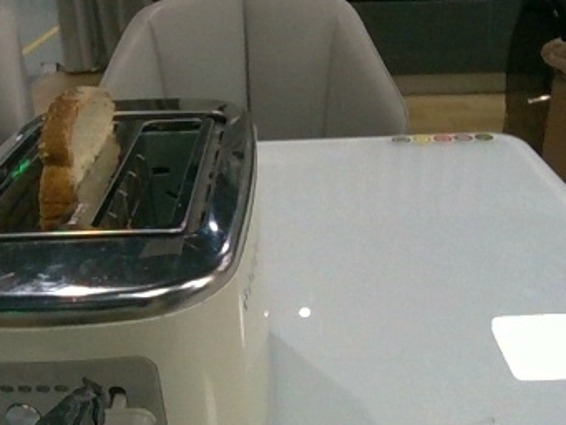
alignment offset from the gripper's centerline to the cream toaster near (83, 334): 9 cm left and 9 cm down
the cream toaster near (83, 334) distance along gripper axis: 13 cm
